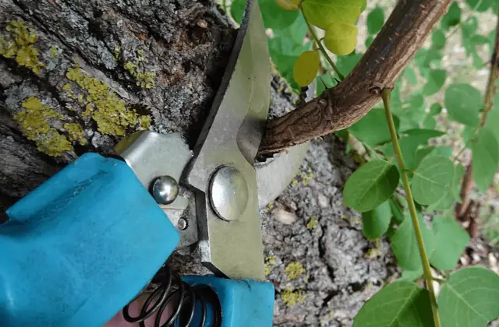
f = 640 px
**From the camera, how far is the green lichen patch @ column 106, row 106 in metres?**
0.194

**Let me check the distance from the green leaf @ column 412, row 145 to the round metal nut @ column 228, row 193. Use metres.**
0.097

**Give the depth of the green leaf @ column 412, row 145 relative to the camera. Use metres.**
0.256

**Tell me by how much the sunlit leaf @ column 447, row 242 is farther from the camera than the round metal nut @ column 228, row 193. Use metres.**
0.075

